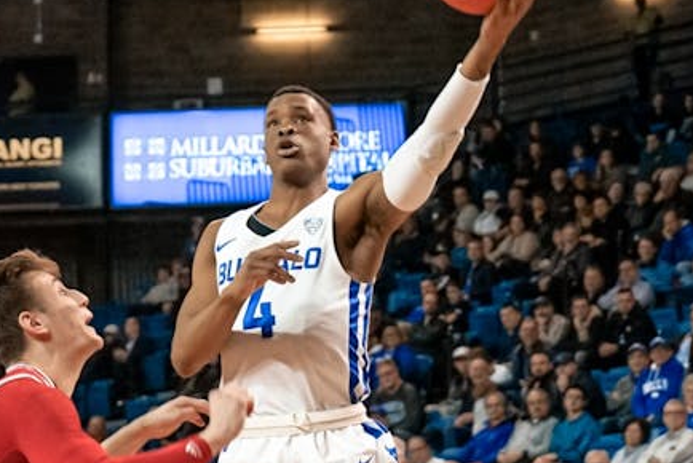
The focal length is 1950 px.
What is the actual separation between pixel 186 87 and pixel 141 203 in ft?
8.42

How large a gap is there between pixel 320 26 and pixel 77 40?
11.5ft

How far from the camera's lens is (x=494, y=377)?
17476 mm

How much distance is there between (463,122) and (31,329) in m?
1.51

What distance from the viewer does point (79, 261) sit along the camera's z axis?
2763 cm

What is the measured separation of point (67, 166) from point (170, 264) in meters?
1.91

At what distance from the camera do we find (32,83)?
2829 centimetres

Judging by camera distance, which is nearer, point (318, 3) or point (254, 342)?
point (254, 342)

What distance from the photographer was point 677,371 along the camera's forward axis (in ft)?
51.6

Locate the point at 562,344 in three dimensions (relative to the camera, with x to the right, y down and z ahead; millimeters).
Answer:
(1974, 1027, 17779)

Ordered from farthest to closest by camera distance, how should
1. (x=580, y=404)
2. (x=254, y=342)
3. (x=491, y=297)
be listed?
(x=491, y=297) → (x=580, y=404) → (x=254, y=342)

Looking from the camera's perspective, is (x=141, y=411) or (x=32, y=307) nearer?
(x=32, y=307)

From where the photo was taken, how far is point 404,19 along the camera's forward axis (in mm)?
28140

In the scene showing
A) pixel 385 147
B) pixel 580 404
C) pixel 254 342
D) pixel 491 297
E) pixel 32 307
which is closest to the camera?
pixel 32 307

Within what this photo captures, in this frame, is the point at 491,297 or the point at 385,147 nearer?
the point at 491,297

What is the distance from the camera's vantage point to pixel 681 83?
84.6 ft

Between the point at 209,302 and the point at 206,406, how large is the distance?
1.40m

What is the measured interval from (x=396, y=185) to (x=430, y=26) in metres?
22.4

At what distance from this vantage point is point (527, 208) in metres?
21.2

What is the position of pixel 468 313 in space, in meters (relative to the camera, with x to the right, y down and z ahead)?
(1.24, 0.83, 19.77)

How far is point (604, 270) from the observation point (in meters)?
18.8

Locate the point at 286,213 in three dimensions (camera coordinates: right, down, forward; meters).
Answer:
(-0.19, -0.06, 6.26)

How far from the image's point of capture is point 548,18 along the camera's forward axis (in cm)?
2755
